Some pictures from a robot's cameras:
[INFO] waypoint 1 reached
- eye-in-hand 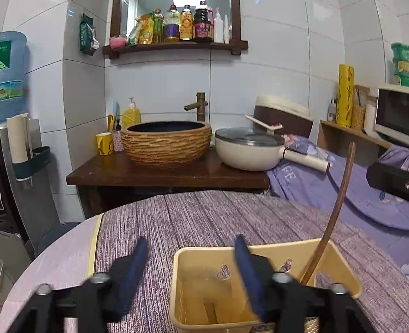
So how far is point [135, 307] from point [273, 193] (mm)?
approx. 590 millimeters
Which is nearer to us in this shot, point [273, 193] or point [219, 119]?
point [273, 193]
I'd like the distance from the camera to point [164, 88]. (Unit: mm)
approx. 1030 millimeters
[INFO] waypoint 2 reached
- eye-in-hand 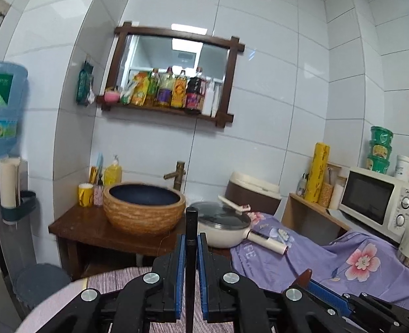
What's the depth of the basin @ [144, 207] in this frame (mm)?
approx. 731 millimeters
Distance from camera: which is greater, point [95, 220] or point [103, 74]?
point [103, 74]
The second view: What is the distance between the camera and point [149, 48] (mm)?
approx. 1047 millimeters
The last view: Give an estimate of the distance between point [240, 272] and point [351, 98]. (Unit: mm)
approx. 1205 millimeters
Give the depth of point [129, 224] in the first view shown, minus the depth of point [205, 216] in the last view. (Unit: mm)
-407 millimeters
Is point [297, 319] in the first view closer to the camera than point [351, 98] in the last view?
yes
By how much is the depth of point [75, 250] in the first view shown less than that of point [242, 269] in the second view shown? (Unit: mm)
429 millimeters
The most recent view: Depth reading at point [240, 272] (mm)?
approx. 725 millimeters
